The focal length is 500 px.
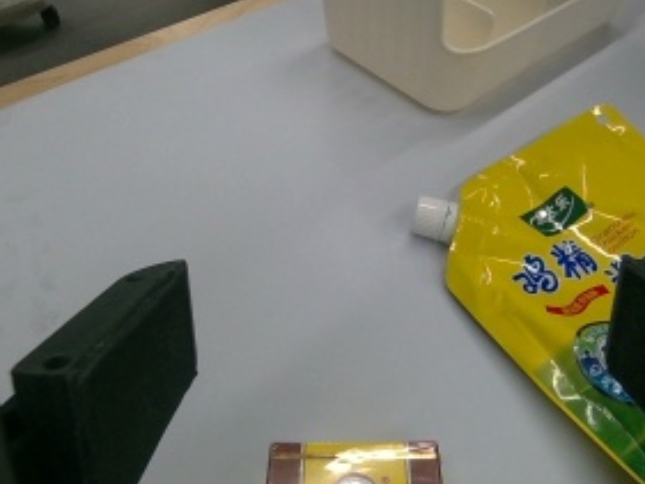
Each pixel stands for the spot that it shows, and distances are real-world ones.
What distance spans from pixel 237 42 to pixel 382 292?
25.1 centimetres

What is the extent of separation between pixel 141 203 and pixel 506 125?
0.745 ft

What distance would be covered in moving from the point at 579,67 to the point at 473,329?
0.24m

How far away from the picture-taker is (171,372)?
0.280 feet

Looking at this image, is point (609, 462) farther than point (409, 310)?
No

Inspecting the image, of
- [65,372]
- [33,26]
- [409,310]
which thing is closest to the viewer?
[65,372]

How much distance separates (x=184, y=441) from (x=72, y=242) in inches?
5.08

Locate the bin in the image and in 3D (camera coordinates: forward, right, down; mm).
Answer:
(437, 58), at (287, 67, -106)

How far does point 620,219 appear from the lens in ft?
0.79

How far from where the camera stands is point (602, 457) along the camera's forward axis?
0.18 metres

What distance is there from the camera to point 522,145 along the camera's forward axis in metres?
0.30

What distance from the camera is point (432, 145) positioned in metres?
0.30

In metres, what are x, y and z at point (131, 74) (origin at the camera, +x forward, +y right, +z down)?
(0.364, -0.135, -0.119)

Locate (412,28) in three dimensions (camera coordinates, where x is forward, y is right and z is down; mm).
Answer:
(289, 52, -124)

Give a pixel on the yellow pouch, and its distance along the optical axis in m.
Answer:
(574, 244), 0.239 m

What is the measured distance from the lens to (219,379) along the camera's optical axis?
0.700 feet

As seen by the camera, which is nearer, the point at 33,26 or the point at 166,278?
the point at 166,278

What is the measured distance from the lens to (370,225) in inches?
10.44

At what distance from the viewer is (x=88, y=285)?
248 millimetres
